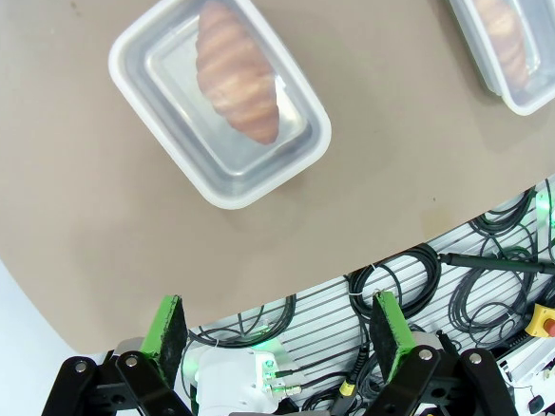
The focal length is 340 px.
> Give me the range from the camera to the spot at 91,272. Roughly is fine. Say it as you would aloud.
Four hundred eleven millimetres.
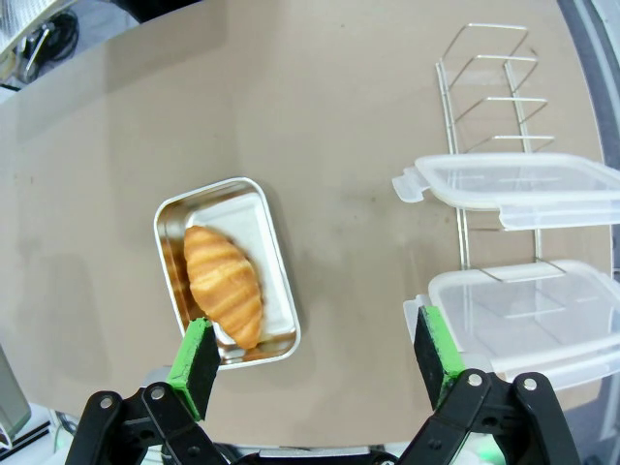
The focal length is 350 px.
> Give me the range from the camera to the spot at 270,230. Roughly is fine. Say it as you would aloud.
Three hundred sixty-one millimetres.
